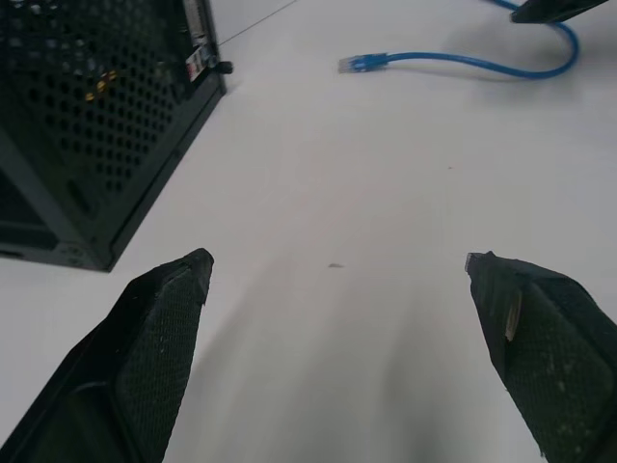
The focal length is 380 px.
From the lens, the surface at (442, 79) is about 0.296 meters away.
The distance between the lens and the surface at (347, 430) is 0.135 meters.
Looking through the camera, the surface at (166, 374) is about 0.072 meters away.
Looking at the surface at (531, 291) and the surface at (111, 249), the one further back is the surface at (111, 249).
